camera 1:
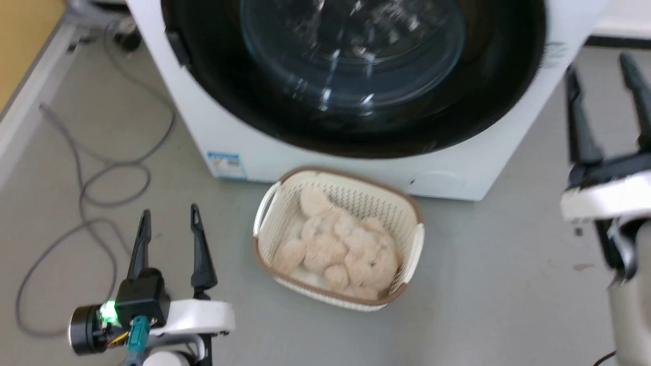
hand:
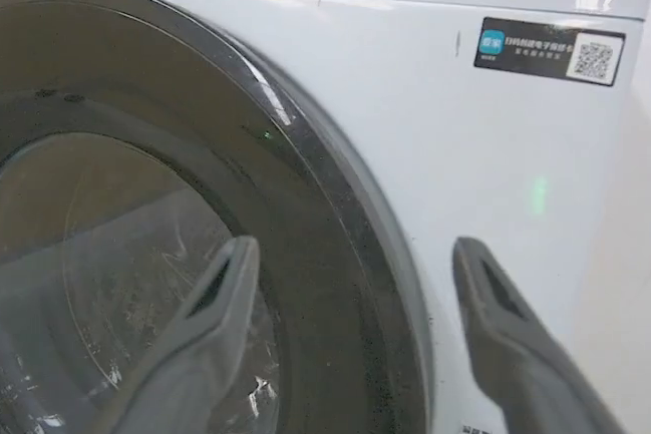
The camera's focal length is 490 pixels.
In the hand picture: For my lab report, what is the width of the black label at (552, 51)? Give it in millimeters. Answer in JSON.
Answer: {"answer_mm": 24}
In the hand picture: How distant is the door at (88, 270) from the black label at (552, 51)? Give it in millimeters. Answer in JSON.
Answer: {"answer_mm": 394}
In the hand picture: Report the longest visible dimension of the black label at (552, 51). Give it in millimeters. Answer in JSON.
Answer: {"answer_mm": 65}
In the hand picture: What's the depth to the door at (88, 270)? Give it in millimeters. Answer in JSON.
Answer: {"answer_mm": 424}
